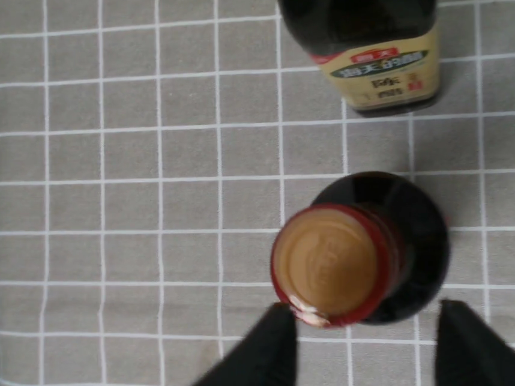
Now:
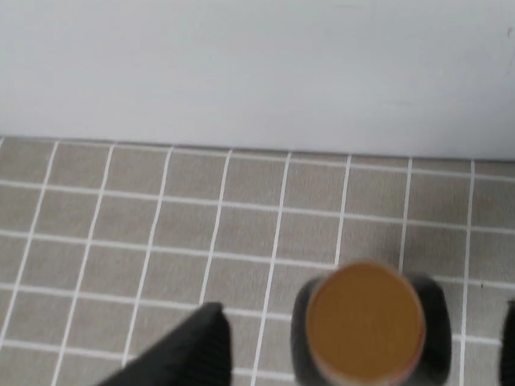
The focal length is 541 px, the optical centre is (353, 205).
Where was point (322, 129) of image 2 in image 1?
out of view
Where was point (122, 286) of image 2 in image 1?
[142, 66]
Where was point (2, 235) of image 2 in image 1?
[23, 40]
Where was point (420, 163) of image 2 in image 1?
out of view
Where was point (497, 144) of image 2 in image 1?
out of view
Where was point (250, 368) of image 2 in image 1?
[276, 121]
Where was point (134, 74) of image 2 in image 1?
out of view
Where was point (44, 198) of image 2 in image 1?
out of view
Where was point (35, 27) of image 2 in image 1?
out of view
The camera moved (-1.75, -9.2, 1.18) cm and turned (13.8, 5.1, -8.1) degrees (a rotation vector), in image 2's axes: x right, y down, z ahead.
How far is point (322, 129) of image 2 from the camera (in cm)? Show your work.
Same point in image 1: out of view, so can't triangulate
Depth by eye: about 39.2 cm
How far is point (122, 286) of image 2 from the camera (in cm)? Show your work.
Same point in image 1: (142, 66)
Lens distortion: small
With the camera's turn undone = (142, 66) rotated by (-13.8, -5.1, 8.1) degrees = (107, 165)
Parallax in y = 165 - 286 = -121 px
Pixels from centre = 165 - 205 = -40 px
Depth = (focal length * move down - pixels from centre * move ahead) / parallax = (541 * (-9.2) - (-40) * 1.18) / (-121) = (-4977.2 - (-47.2)) / (-121) = -4930 / (-121) = 40.7 cm
